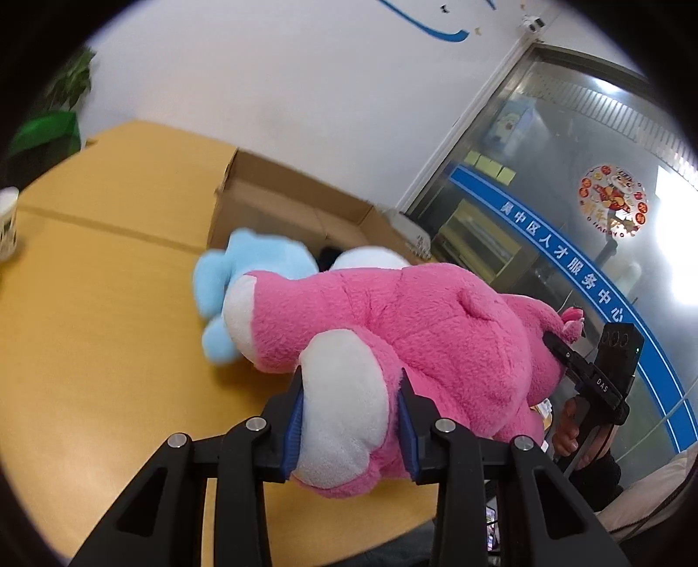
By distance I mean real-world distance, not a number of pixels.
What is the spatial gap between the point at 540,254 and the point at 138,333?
3.686 ft

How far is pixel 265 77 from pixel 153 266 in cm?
90.5

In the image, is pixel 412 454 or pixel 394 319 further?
pixel 394 319

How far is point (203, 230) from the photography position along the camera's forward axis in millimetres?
416

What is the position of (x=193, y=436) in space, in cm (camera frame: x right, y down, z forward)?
(-14.8, 12.7, 19.7)

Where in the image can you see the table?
[100, 331]

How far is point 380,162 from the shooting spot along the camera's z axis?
1.124 metres

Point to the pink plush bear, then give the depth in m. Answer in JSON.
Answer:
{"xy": [418, 331], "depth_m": 0.152}

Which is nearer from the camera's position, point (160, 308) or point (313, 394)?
point (313, 394)

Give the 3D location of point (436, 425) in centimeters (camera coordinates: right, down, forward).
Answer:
(2.8, 4.0, 7.7)

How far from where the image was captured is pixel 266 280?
0.163 meters

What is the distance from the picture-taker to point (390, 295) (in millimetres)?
174

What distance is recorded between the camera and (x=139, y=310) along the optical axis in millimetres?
247

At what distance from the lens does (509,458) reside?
6.3cm

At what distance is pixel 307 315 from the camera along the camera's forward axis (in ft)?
0.517

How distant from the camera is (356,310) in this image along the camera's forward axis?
0.169 m

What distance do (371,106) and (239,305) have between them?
1.140m

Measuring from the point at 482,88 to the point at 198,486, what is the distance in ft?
5.230
